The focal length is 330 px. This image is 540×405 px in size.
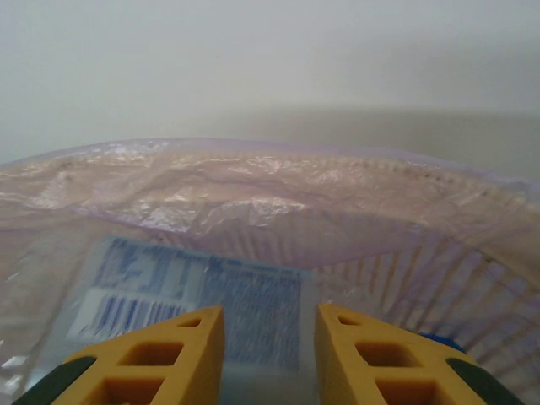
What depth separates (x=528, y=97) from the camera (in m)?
0.255

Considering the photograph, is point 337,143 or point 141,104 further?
point 141,104

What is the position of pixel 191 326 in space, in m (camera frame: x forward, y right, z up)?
(0.079, -0.018, -0.030)

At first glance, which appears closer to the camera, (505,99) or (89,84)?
(505,99)

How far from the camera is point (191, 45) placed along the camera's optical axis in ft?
0.991

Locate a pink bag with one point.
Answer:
(253, 181)

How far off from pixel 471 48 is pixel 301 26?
0.126 m

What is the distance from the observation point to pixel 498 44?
9.16 inches

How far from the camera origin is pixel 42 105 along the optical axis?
0.432 m

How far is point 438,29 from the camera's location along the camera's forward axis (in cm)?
23.6

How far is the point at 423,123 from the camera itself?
0.981 feet

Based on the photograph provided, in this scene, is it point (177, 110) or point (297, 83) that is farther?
point (177, 110)

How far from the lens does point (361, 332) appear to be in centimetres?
7.4

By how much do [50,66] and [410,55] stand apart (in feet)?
1.235

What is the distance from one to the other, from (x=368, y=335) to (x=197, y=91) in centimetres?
31.9

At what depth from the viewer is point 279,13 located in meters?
0.258

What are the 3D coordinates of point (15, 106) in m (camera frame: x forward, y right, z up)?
(0.451, -0.345, 0.128)

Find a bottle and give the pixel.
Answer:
(240,287)

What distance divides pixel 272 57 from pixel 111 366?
0.278m
